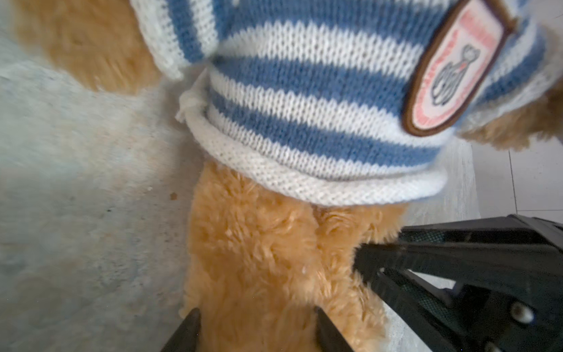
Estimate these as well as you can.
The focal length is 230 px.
- Depth to the hem located at (x=311, y=180), please. Measure in meters. Return JSON.
- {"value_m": 0.081}
- Please determine whether pixel (x=23, y=99) is closer to the camera than pixel (x=443, y=341). Return JSON.
- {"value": true}
- Say how far pixel (x=410, y=127) is from the hem located at (x=311, y=180). Measure in meters. Return JSON.
- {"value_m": 0.034}
- In terms of depth, which comes first from the camera: pixel (x=410, y=127) or pixel (x=128, y=153)? Return JSON.
- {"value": "pixel (x=410, y=127)"}
- What depth does the camera see pixel (x=507, y=261) at (meters)? Return JSON.
- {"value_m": 0.100}
